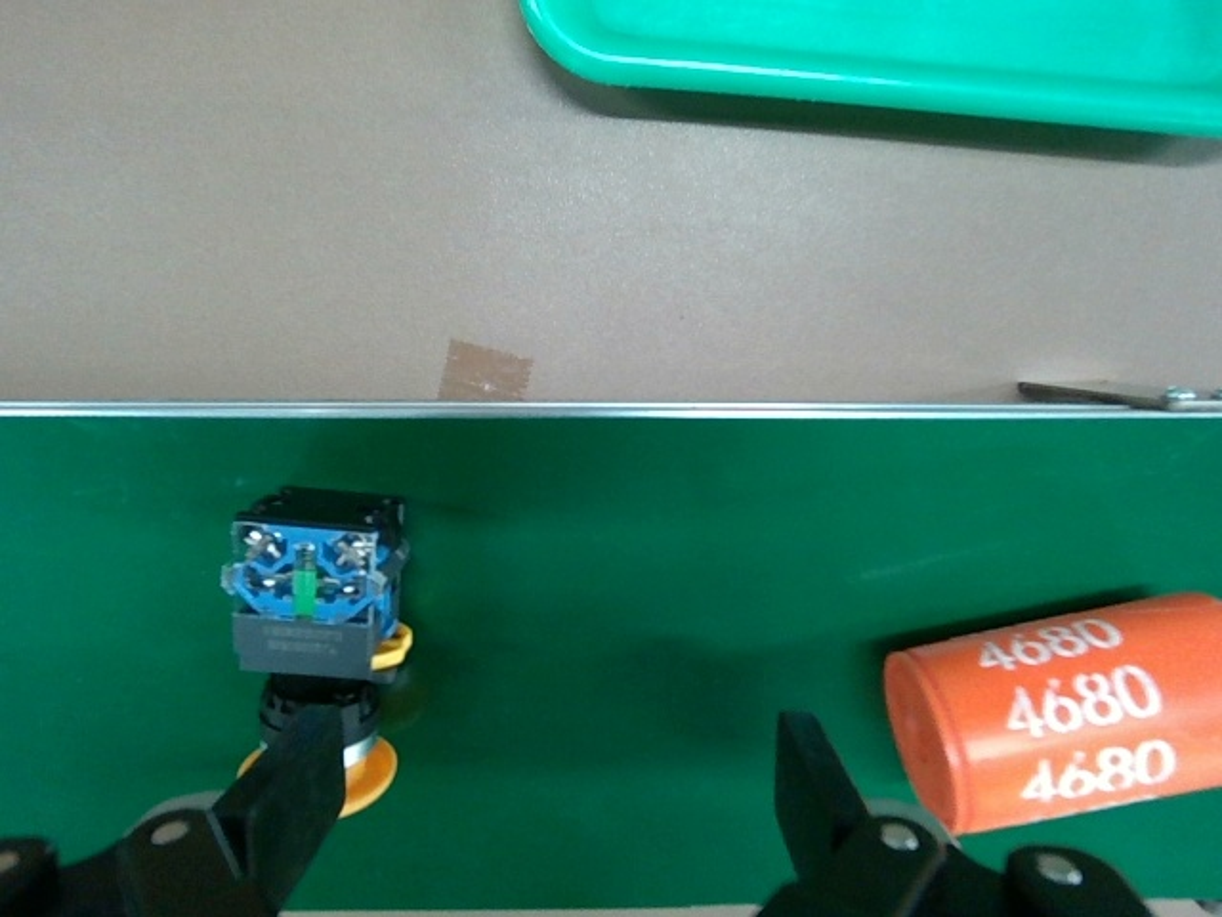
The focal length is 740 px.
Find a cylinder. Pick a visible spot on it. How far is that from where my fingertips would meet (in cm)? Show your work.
Where the fingertips would meet: at (567, 731), depth ≈ 16.4 cm
Cylinder: at (1089, 711), depth ≈ 17.5 cm
Ahead = object depth − fingertip depth = 17.5 − 16.4 = 1.1 cm
Right of the fingertips ≈ 12.4 cm
Down from the fingertips ≈ 0.0 cm
Distance = √(ahead² + right² + down²) = √(1.1² + 12.4² + 0.0²) = 12.4 cm
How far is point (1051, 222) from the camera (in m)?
0.251
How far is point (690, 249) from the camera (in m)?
0.251
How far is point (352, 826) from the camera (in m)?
0.210
